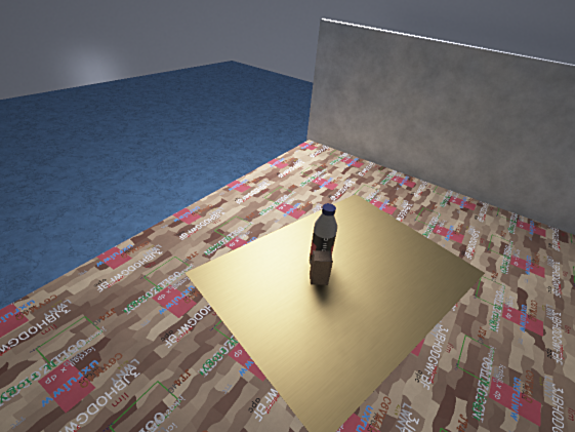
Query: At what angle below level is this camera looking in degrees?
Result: 37
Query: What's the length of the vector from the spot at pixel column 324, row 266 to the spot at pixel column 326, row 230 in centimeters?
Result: 8
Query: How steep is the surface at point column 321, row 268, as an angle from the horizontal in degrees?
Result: 90
